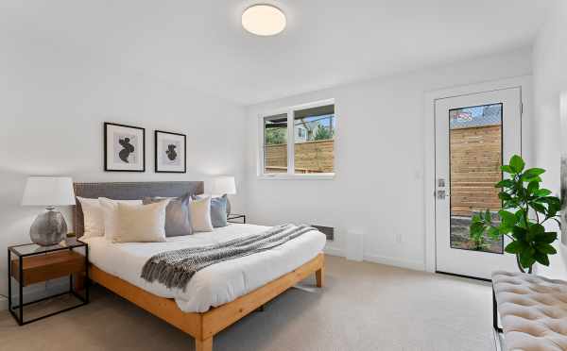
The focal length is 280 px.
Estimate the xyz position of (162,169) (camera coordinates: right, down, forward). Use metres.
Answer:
(-1.66, -0.08, 3.81)

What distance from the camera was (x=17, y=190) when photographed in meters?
2.60

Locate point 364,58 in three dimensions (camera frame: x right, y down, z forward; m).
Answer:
(0.90, -1.31, 3.11)

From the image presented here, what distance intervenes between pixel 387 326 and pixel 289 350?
842mm

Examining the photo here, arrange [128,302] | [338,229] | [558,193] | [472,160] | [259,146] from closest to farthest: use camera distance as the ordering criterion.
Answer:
[558,193]
[128,302]
[472,160]
[338,229]
[259,146]

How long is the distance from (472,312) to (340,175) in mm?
2222

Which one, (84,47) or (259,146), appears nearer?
(84,47)

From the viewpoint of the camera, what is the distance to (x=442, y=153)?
3.32 m

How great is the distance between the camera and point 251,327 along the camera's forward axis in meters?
2.21

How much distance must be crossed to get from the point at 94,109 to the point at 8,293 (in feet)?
6.34

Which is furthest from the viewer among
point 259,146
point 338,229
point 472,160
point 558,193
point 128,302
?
point 259,146

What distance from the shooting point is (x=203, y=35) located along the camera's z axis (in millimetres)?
2582

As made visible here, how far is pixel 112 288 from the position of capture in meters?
2.40

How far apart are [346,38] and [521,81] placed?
75.4 inches

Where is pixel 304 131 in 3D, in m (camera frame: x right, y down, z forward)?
(0.35, -0.73, 4.65)

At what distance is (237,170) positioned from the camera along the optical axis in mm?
4992

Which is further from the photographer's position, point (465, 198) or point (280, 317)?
point (465, 198)

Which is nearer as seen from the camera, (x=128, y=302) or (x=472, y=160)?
(x=128, y=302)

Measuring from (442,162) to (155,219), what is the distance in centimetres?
327

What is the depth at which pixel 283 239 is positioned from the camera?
105 inches

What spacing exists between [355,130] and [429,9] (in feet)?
6.26

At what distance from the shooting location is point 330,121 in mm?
4359

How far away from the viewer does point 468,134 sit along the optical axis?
3176mm
